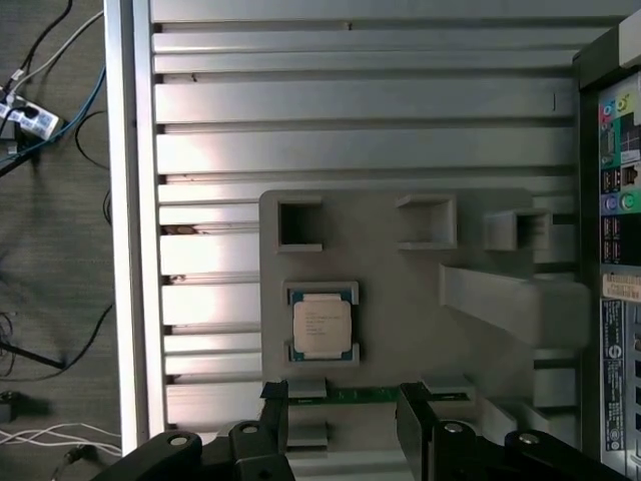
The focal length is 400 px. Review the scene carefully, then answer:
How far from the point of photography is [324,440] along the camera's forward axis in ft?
0.942

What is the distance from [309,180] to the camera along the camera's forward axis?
314 mm

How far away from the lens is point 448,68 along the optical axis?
0.315m

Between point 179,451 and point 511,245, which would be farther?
point 511,245

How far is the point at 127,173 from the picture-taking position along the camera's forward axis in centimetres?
30.7

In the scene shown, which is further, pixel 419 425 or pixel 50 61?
pixel 50 61

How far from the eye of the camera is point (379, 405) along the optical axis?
0.313m

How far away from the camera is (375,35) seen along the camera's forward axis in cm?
31.2

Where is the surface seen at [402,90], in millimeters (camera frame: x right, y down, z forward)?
(65, -123, 314)

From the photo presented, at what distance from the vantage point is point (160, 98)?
308 mm

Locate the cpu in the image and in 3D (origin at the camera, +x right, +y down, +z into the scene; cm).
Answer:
(322, 326), at (0.1, 6.0, 29.4)

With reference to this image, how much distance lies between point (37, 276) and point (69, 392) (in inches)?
13.59

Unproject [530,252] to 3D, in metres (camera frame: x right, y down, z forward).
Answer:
(0.168, 0.005, 0.315)

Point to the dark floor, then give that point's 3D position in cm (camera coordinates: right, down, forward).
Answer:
(49, 252), at (-76.9, 1.9, 111.3)

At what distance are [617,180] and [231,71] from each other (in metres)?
0.300

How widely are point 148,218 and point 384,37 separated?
235 mm

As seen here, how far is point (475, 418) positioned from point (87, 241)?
1131 mm

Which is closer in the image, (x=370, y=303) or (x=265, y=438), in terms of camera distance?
(x=265, y=438)

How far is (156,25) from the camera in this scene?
0.308 metres

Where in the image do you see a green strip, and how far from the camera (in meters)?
(351, 394), 0.303 meters
